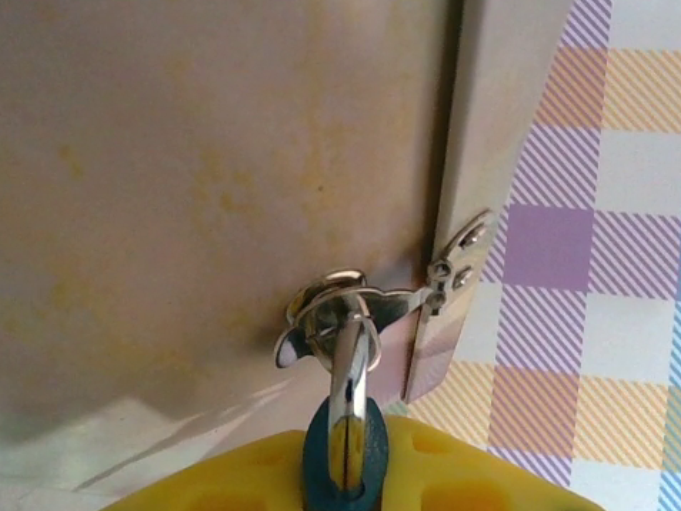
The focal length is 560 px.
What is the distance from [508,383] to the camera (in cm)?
60.7

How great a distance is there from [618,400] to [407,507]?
24.02 inches

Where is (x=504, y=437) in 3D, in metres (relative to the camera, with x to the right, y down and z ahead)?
(0.176, 0.195, 0.606)

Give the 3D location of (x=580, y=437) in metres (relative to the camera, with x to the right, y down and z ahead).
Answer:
(0.253, 0.192, 0.595)

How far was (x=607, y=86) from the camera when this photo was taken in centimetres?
60.1

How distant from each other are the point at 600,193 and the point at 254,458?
0.60 m

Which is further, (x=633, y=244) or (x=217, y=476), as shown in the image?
(x=633, y=244)

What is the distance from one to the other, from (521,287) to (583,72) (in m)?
0.24

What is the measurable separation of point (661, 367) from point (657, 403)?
0.122ft

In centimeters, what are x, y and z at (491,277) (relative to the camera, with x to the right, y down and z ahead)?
(16.5, 2.4, 61.3)

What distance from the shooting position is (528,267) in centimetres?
60.7

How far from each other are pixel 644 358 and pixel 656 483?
12.8 cm

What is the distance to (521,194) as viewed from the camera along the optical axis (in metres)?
0.61

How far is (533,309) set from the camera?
606mm

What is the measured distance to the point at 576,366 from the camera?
598 millimetres

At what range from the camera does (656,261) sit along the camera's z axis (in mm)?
589

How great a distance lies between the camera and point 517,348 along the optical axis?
1.990 feet

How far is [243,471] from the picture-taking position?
0.07 metres

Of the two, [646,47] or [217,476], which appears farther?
[646,47]

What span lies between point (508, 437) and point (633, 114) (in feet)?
1.22
